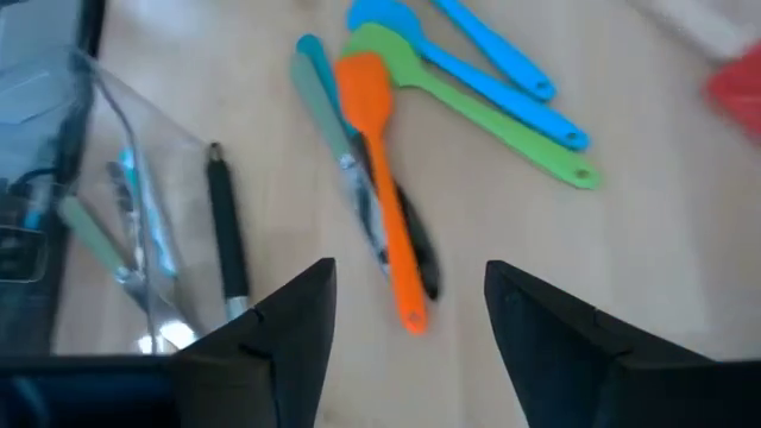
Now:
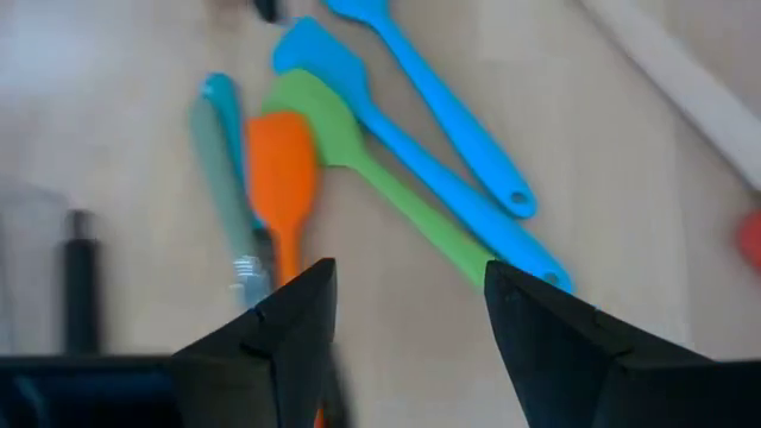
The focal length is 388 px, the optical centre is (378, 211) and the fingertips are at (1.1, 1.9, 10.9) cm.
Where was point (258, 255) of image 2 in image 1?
[354, 155]
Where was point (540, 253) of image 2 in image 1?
[564, 122]
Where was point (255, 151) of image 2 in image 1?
[344, 83]
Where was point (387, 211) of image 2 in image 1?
[447, 112]
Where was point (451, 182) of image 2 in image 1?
[493, 84]
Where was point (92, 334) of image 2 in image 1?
[237, 227]
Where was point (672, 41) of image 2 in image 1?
out of view
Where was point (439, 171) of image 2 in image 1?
[482, 77]
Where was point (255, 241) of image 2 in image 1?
[351, 147]
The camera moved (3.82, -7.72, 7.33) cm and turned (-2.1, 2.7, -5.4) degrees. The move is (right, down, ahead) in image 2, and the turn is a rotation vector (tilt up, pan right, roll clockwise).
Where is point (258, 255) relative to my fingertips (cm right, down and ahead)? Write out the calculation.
In image 1: (354, 155)
Lens distortion: small
Without the rotation = (354, 155) rotated by (2.1, -2.7, 5.4) degrees = (342, 137)
Parallax in y = 137 - 255 = -118 px
Pixels from centre = 137 - 211 = -74 px
Depth = (focal length * move down - pixels from centre * move ahead) / parallax = (388 * (-7.72) - (-74) * 7.33) / (-118) = (-2995.36 - (-542.42)) / (-118) = -2452.94 / (-118) = 20.8 cm
Right of the camera = (x - centre x) * depth / focal length = (258 - 378) * 20.8 / 388 = -6.4 cm
Down from the camera = (y - centre y) * depth / focal length = (255 - 211) * 20.8 / 388 = 2.4 cm
Offset = (right, down, depth) - fingertips = (-6.4, 2.4, 20.8) - (1.1, 1.9, 10.9) = (-7.5, 0.5, 9.9) cm
Between the fingers? no
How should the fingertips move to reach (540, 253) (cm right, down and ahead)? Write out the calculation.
In image 1: (564, 122)
Lens distortion: small
Without the rotation = (564, 122) rotated by (2.1, -2.7, 5.4) degrees = (551, 126)
Parallax in y = 126 - 253 = -127 px
Pixels from centre = 126 - 211 = -85 px
Depth = (focal length * move down - pixels from centre * move ahead) / parallax = (388 * (-7.72) - (-85) * 7.33) / (-127) = (-2995.36 - (-623.05)) / (-127) = -2372.31 / (-127) = 18.7 cm
Right of the camera = (x - centre x) * depth / focal length = (540 - 378) * 18.7 / 388 = 7.8 cm
Down from the camera = (y - centre y) * depth / focal length = (253 - 211) * 18.7 / 388 = 2.0 cm
Offset = (right, down, depth) - fingertips = (7.8, 2.0, 18.7) - (1.1, 1.9, 10.9) = (6.7, 0.1, 7.8) cm
Between the fingers? no
